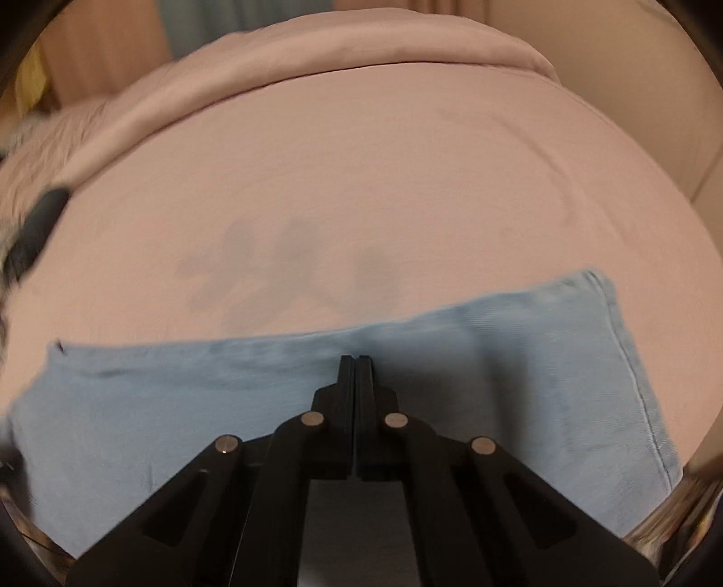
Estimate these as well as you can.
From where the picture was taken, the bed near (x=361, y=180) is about 170 mm away.
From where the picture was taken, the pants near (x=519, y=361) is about 111 mm away.
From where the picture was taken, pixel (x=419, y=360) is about 120 mm away.
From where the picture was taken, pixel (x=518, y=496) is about 52 mm away.
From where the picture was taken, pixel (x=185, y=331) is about 134 mm away.
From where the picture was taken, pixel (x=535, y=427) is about 98 mm away.
